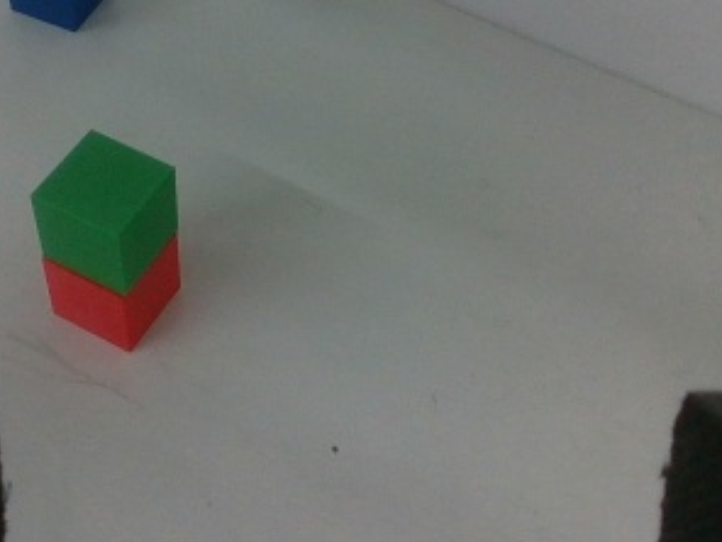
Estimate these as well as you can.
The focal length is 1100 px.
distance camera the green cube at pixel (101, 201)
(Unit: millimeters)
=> Around 519 mm.
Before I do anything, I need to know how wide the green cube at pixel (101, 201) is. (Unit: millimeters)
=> That'd be about 69 mm.
